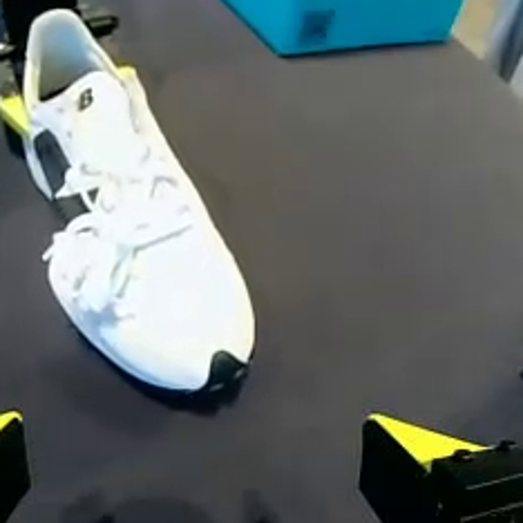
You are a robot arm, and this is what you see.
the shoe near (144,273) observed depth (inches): 10.0
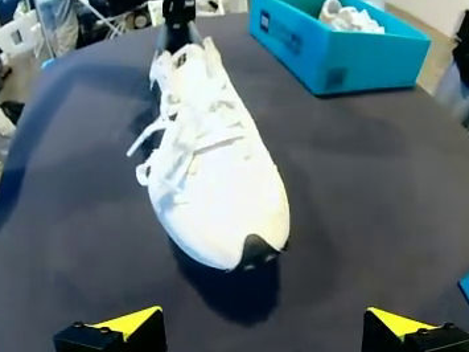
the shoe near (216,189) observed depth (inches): 7.0
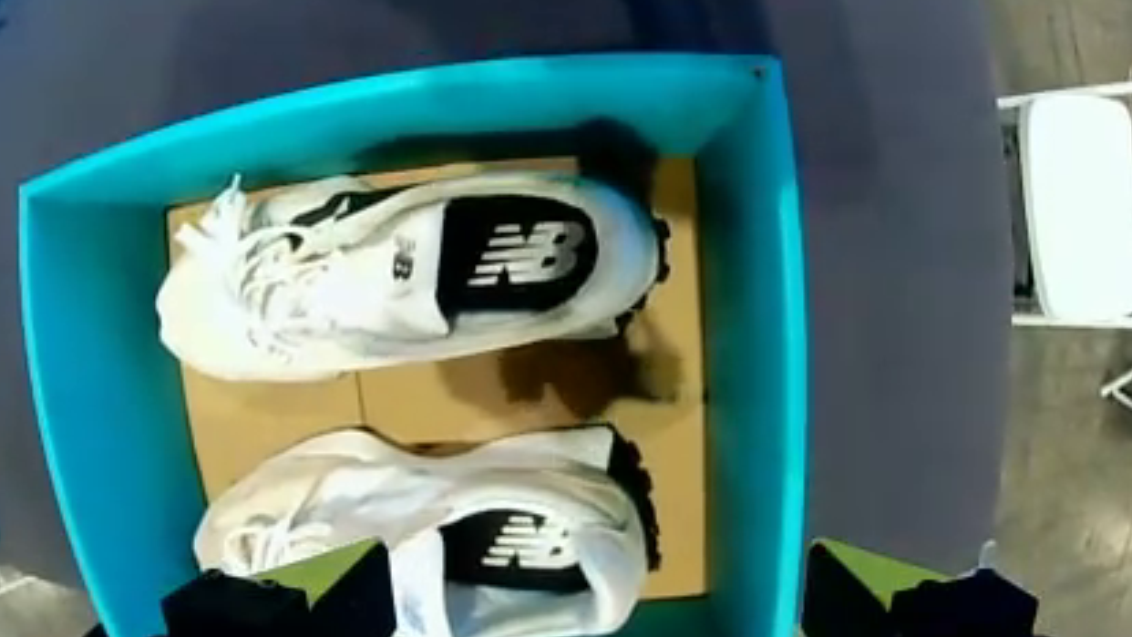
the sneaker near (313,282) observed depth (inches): 9.3
